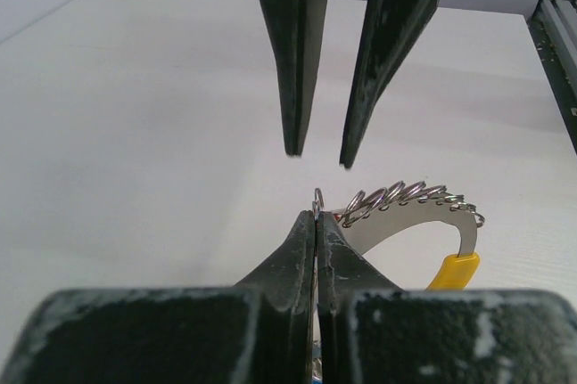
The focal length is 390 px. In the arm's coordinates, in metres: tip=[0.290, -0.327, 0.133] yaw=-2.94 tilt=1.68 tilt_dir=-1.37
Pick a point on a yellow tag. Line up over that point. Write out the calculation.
Yellow tag: at (459, 266)
Where the gripper would land: (322, 349)
Gap right in the picture ≈ 0.068 m
Gap up in the picture ≈ 0.008 m
Picture right, in the arm's axes = (cos(yaw), sin(yaw)) = (cos(-2.94), sin(-2.94)) = (-0.980, -0.200)
Picture up, in the arm's axes = (-sin(yaw), cos(yaw)) = (0.200, -0.980)
Move = gap right × picture right + gap up × picture up = 0.068 × (-0.980, -0.200) + 0.008 × (0.200, -0.980) = (-0.065, -0.021) m
New position = tip + move = (0.290, -0.327) + (-0.065, -0.021) = (0.225, -0.348) m
Length of the move = √((-0.065)² + (-0.021)²) = 0.068 m
Lined up to begin with (within 0.02 m)? 0.068 ≥ 0.02, so no
